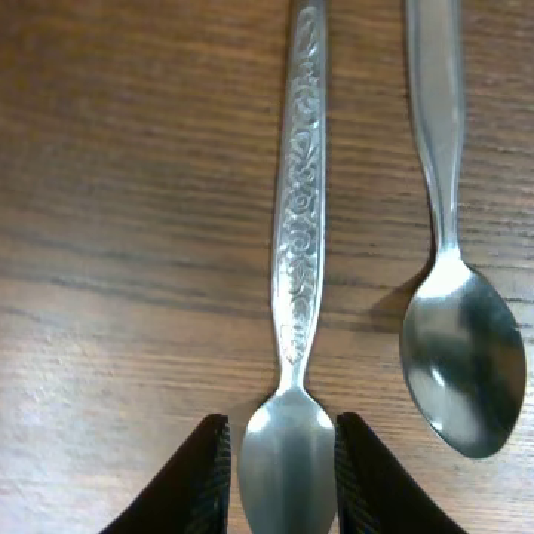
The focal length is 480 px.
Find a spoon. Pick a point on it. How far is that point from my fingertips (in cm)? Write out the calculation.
Where the fingertips would meet: at (281, 438), depth ≈ 9.5 cm
Spoon: at (460, 340), depth ≈ 10.5 cm
Ahead = object depth - fingertip depth = 10.5 - 9.5 = 1.0 cm
Right of the fingertips ≈ 3.9 cm
Down from the fingertips ≈ -1.8 cm
Straight-line distance = √(ahead² + right² + down²) = √(1.0² + 3.9² + (-1.8)²) = 4.4 cm
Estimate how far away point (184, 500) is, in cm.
6.2
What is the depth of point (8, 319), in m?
0.118
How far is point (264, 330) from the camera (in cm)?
11.8
